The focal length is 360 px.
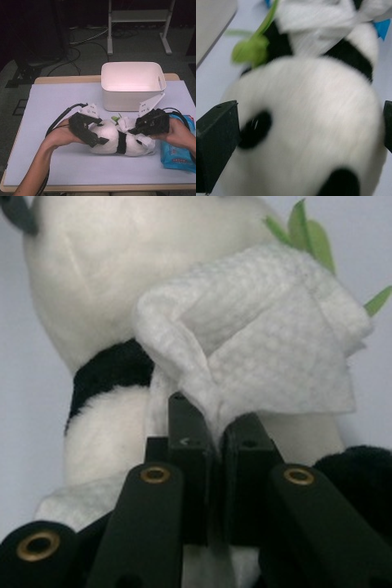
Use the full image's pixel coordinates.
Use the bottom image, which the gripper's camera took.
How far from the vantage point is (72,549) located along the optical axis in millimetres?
53

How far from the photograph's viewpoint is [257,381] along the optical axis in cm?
9.6

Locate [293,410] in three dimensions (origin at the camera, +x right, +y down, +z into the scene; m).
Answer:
(0.026, 0.005, 0.097)

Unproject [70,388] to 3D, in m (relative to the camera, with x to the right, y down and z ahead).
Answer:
(-0.089, -0.003, 0.248)

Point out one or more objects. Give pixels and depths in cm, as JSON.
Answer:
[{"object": "white wipe", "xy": [265, 350], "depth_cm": 9.7}]

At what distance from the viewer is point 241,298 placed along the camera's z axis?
0.103 metres

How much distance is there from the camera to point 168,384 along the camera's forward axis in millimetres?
106

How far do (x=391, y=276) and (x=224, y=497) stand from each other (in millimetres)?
281

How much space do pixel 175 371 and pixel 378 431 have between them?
0.629 ft

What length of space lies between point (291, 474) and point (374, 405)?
0.662ft

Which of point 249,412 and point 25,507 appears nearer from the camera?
point 249,412

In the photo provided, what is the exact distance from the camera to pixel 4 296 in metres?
0.278

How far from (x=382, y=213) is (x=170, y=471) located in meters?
0.346

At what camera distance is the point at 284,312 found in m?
0.099

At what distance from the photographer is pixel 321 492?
0.218ft

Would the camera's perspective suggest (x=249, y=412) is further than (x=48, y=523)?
Yes

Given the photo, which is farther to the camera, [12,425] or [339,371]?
[12,425]

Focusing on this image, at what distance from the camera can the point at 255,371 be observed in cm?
9.6
